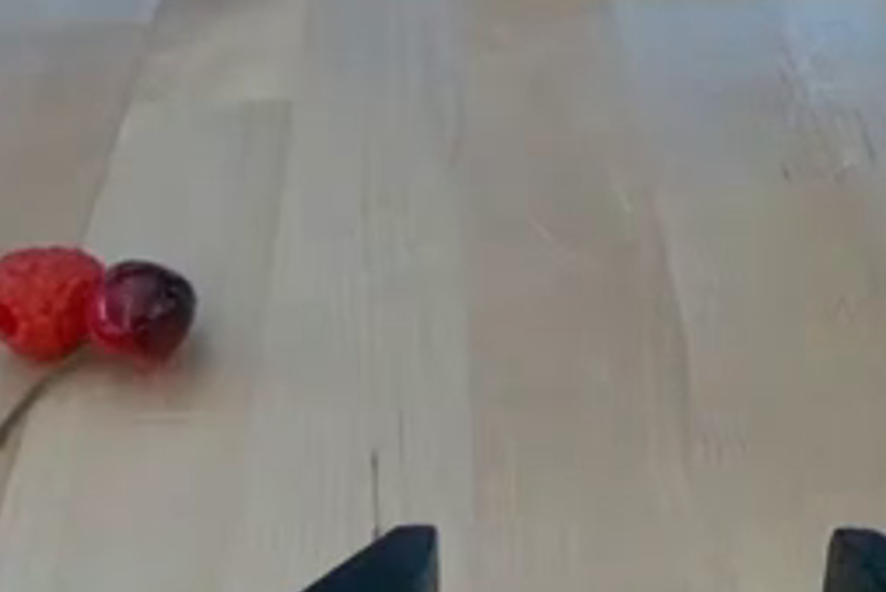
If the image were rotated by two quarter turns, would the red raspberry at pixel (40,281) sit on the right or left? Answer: right
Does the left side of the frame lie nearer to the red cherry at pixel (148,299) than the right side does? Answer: yes
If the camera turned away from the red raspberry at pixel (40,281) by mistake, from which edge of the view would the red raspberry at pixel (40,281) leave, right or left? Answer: left
